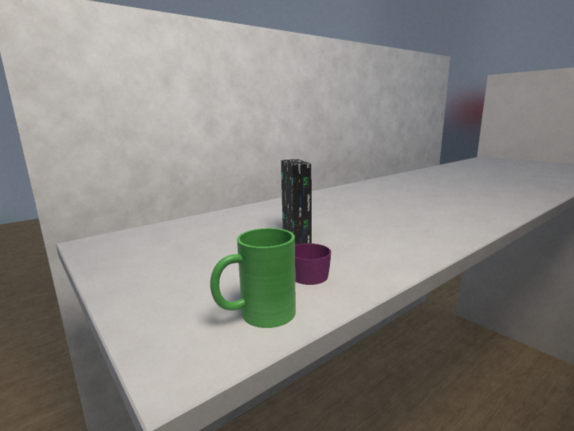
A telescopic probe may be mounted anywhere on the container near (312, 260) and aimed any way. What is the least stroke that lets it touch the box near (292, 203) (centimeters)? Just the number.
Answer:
9
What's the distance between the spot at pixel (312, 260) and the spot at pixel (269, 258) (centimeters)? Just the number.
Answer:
12
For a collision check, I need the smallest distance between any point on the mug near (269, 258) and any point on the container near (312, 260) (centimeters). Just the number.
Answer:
5
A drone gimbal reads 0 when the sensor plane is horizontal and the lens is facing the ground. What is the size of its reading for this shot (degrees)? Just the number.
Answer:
74
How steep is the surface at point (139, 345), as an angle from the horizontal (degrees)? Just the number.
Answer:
0
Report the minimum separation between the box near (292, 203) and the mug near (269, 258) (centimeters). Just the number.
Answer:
18
